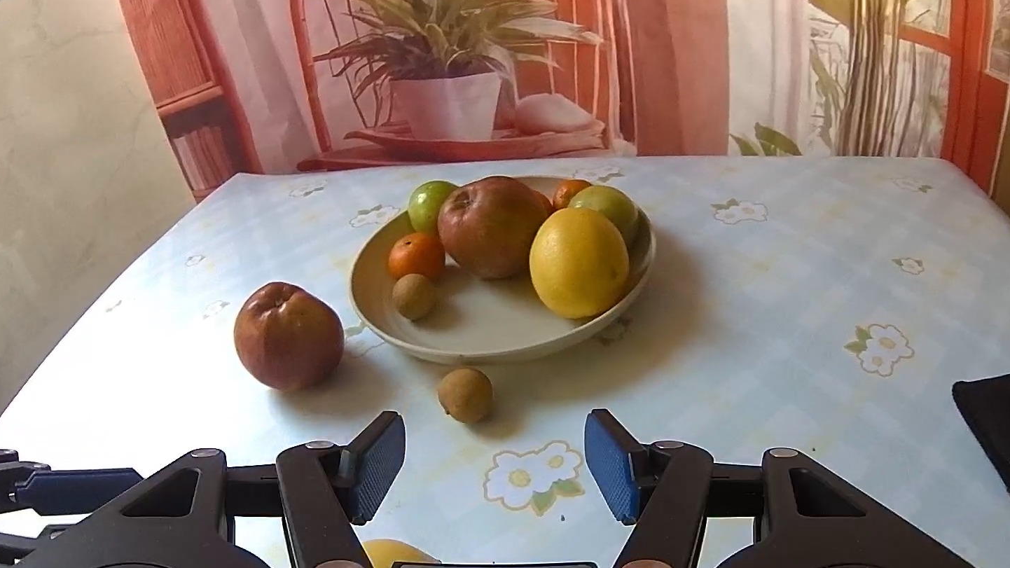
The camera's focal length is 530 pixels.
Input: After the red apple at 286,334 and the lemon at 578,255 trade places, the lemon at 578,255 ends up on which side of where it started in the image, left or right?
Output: left
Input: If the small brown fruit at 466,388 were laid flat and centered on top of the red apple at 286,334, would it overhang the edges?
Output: no
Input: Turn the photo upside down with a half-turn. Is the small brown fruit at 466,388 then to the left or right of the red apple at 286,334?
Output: left
